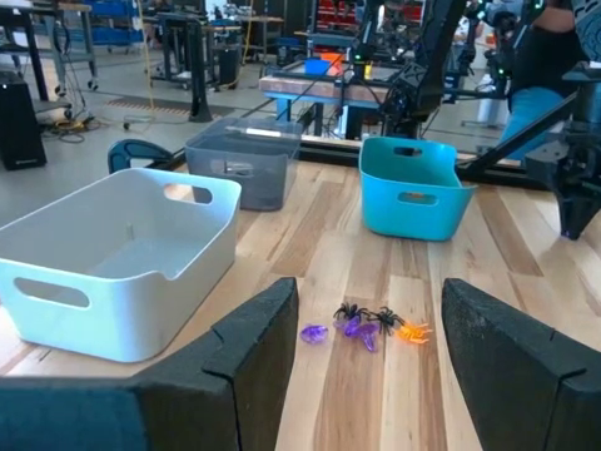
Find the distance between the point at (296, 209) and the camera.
0.573 meters

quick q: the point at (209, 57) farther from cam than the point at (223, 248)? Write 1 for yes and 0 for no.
1

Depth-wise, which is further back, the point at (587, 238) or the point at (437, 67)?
the point at (437, 67)

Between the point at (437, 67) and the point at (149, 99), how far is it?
4.820 meters

